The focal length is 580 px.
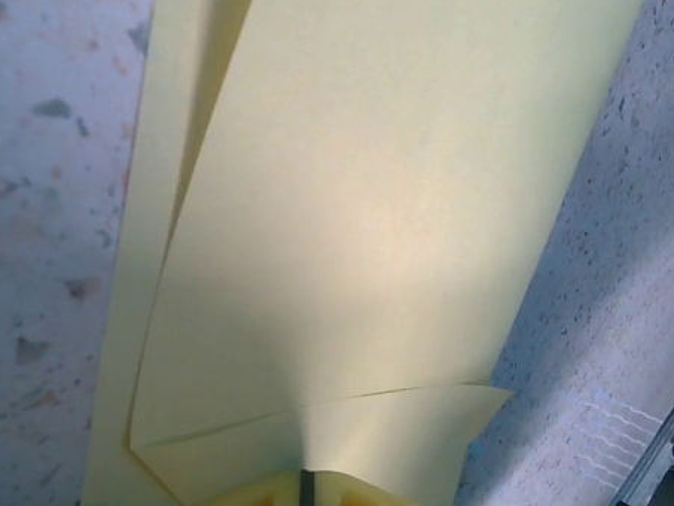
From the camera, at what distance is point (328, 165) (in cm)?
7.4

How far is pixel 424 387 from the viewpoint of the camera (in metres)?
0.12

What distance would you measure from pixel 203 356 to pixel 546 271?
0.11m

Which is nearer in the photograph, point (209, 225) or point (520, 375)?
point (209, 225)

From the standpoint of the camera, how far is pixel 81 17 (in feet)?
0.15

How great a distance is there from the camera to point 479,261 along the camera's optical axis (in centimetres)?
11.6

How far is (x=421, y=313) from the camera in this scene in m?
0.10

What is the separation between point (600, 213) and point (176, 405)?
14.4 centimetres

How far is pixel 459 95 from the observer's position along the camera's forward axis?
0.298 ft

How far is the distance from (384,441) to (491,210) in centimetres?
4.9

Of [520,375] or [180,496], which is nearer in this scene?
[180,496]

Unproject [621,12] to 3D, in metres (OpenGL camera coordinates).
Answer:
(0.062, 0.052, -0.133)

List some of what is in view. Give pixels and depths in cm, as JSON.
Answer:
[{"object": "paper", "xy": [389, 203], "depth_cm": 8.6}]

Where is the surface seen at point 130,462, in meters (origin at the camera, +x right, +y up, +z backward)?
(-0.024, -0.024, -0.064)

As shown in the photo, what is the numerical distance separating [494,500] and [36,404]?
0.17 metres

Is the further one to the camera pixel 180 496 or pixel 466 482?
pixel 466 482

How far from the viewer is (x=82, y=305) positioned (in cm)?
5.4

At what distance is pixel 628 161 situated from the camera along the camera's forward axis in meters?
0.18
